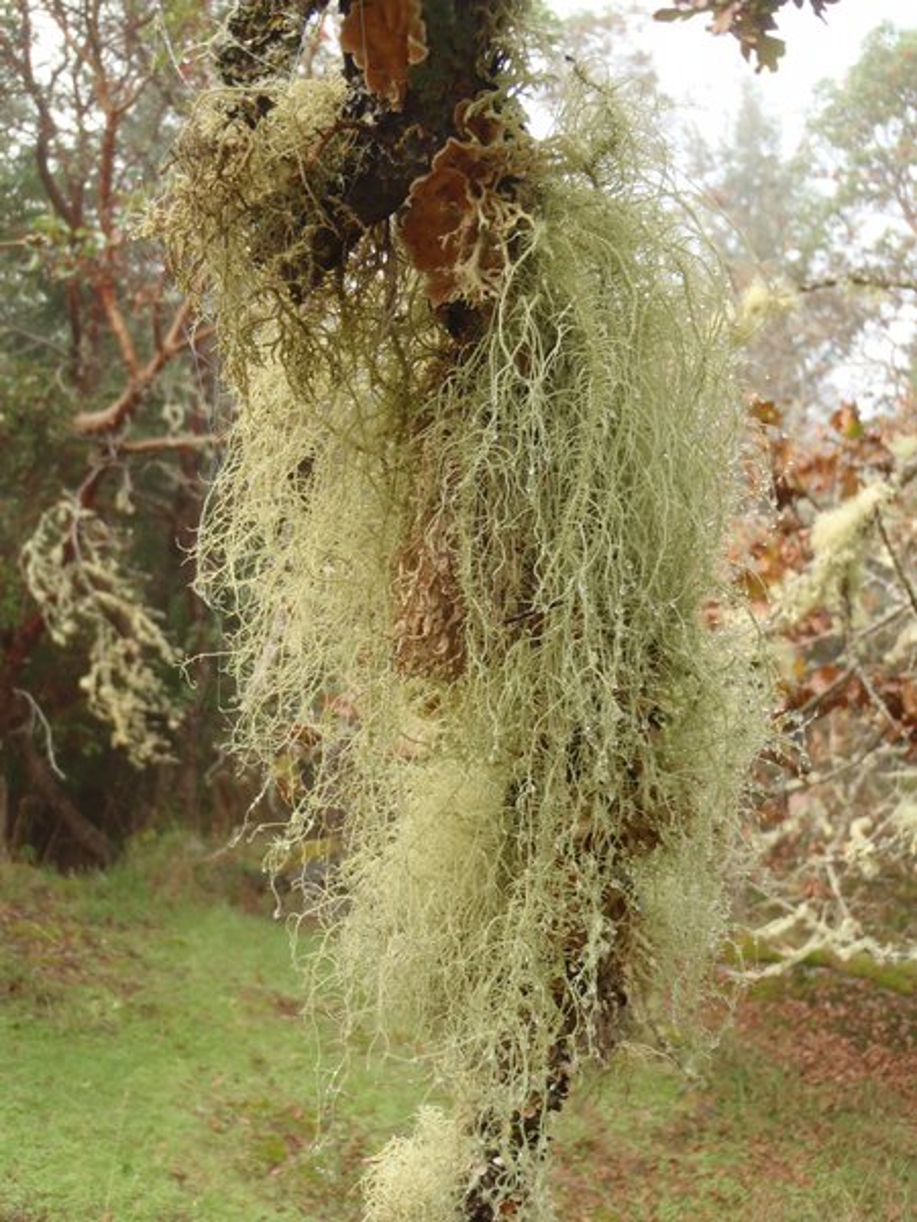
Estimate the lichen strand located at (104, 628)'s real width, not how big it looks in the image. Reply in plain English. -> 0.12 m, roughly.
how far is the lichen strand located at (104, 628) from the twig located at (45, 728) in real life
Reply in plain English. -> 0.16 m or so.
The lichen strand located at (104, 628) length? Reply in plain English. -> Approximately 0.35 m.
